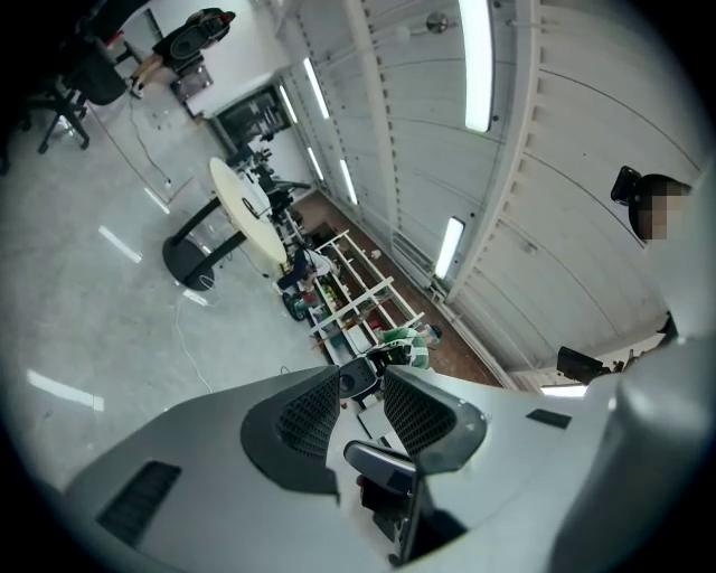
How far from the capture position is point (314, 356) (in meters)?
2.594

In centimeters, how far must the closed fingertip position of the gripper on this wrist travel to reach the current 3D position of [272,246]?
125.4

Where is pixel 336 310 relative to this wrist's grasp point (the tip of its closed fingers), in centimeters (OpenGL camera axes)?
(-48.5, -50.7, -342.5)

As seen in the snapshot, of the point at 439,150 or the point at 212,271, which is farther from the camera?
the point at 439,150

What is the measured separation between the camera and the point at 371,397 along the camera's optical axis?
2713 millimetres

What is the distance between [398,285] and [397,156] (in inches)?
105.08

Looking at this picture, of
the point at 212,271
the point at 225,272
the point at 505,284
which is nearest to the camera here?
the point at 212,271

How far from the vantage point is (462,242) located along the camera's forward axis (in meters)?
2.219

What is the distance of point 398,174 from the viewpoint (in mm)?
2498

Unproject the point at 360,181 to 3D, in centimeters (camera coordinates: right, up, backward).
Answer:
(5.5, 259.3, -388.2)

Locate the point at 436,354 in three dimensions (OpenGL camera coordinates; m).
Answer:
(1.526, -1.369, -2.985)

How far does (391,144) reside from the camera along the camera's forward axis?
2130 mm

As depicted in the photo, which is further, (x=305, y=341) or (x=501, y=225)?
(x=305, y=341)

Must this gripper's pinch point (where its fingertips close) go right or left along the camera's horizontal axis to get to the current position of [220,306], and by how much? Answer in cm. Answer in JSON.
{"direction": "left", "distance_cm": 118.9}

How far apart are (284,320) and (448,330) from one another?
3.054 metres

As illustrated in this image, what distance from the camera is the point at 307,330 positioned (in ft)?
9.889

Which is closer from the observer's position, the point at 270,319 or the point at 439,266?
the point at 270,319

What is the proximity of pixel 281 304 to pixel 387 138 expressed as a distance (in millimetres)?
3057

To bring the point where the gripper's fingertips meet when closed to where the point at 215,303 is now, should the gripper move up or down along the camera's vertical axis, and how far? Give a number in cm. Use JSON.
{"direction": "down", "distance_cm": 11.0}

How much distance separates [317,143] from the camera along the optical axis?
435.4 centimetres

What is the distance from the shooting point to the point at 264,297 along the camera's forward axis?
83.82 inches

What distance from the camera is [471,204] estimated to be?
5.559 feet

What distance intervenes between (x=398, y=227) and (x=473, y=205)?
6.756ft

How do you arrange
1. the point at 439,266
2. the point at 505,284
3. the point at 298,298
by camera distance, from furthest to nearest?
the point at 298,298
the point at 439,266
the point at 505,284

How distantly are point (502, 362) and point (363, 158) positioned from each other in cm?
501.7

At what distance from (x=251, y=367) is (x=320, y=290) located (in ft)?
8.645

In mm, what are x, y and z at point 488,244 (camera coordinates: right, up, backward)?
(1632, 501, -1792)
